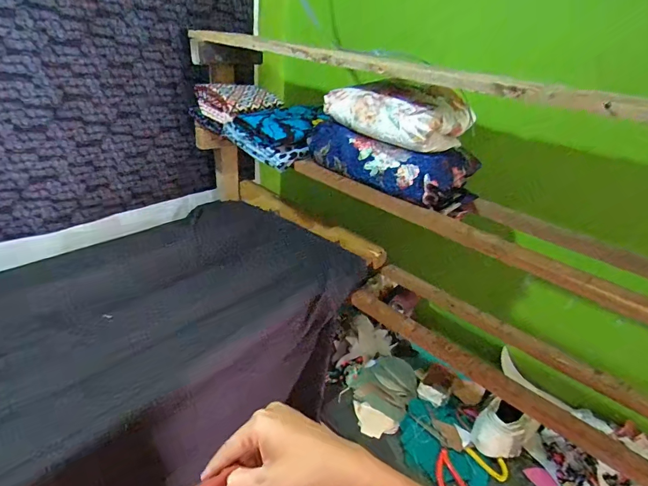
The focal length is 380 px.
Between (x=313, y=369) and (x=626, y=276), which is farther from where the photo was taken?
(x=313, y=369)

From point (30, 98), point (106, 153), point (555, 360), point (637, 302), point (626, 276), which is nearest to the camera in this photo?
point (637, 302)

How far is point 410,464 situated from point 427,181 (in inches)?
21.70

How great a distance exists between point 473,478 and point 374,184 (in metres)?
0.59

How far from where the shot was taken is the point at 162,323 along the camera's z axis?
74.1cm

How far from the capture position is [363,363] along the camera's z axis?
92.4cm

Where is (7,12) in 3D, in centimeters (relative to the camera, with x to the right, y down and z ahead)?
(-59.7, -43.5, 71.9)

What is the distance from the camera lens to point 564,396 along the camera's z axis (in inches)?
35.21

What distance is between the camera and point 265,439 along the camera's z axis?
30.3 cm

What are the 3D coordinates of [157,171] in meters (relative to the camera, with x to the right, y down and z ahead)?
(-0.469, -0.201, 1.072)

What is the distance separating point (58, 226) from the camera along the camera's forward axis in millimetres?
936

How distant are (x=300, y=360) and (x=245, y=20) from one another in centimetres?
92.5

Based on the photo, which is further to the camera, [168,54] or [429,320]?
[429,320]

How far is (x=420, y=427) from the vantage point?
78.4 cm

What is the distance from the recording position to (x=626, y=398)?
0.66 m

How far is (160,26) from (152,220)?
0.49 m

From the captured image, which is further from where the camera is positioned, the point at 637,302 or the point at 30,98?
the point at 30,98

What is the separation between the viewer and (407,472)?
0.75 m

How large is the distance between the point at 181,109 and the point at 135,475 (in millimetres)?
868

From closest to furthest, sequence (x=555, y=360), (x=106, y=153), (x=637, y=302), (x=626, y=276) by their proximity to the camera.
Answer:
(x=637, y=302) → (x=626, y=276) → (x=555, y=360) → (x=106, y=153)

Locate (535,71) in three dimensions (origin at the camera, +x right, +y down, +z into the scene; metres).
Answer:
(0.314, -0.255, 0.567)

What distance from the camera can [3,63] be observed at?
29.39 inches

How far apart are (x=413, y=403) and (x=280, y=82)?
3.347 feet
